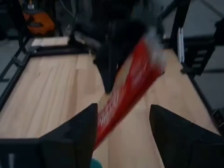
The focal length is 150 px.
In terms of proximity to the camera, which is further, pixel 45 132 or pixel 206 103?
pixel 206 103

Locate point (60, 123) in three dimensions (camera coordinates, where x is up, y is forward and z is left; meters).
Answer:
(-0.128, 0.489, 0.168)

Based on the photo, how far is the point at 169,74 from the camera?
64.3 centimetres

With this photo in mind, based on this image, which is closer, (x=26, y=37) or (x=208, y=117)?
(x=208, y=117)

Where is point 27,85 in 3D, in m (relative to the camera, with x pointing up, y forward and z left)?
(-0.005, 0.622, 0.348)

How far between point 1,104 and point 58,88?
7.96 inches

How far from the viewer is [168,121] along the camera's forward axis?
0.258ft

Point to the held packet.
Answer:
[132,76]

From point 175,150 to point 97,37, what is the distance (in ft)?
0.730

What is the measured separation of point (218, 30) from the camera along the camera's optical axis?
766 mm

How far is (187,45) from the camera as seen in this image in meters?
0.774

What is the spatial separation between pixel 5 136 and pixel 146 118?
17.43 inches

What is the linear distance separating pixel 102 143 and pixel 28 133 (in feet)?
0.774

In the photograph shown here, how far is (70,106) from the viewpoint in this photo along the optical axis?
53.7 centimetres

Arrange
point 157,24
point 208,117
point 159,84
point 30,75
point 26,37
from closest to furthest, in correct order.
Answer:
point 157,24 → point 208,117 → point 159,84 → point 30,75 → point 26,37

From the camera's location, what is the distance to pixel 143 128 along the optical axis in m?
0.467

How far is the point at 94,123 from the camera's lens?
9.1cm

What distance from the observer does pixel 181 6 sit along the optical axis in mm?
605
